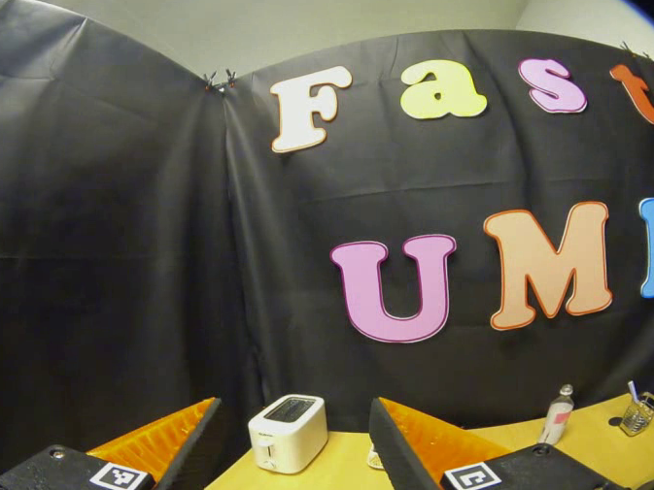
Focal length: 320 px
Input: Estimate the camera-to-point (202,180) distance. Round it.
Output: Roughly 81 centimeters
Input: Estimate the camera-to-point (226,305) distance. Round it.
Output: Roughly 81 centimeters
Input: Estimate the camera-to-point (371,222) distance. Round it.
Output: Roughly 77 centimeters
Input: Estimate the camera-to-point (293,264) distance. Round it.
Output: Roughly 85 centimeters
